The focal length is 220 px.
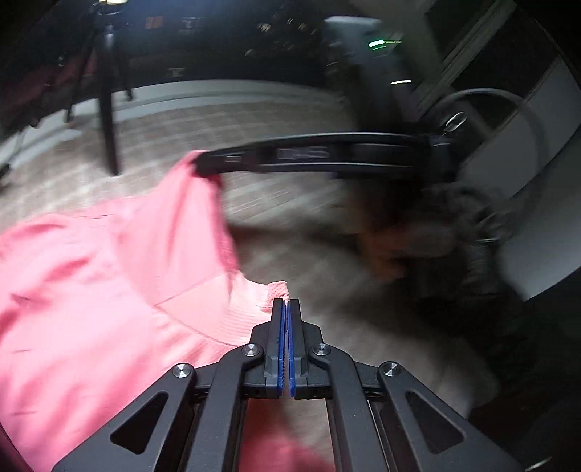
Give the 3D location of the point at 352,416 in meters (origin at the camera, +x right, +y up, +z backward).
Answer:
(0.017, -0.045, -0.043)

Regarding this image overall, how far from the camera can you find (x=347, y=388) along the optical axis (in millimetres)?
54

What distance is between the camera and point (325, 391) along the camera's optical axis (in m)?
0.061

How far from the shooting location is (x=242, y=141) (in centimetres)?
29.4

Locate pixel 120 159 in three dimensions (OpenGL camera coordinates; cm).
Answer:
(-20.8, 10.4, -20.5)

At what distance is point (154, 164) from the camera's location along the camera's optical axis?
0.733 ft

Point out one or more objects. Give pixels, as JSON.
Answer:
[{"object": "pink shirt", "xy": [108, 290]}, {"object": "plaid rug", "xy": [283, 203]}]

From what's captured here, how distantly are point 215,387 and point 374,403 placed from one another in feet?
0.169

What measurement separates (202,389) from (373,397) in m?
0.056

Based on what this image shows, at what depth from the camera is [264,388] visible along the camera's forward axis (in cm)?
6.1

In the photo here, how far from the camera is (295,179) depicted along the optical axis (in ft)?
1.047

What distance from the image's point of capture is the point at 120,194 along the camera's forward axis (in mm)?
189

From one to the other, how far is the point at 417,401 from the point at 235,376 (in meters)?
0.057

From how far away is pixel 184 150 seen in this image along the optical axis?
0.803 ft

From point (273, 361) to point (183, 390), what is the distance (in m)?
0.033
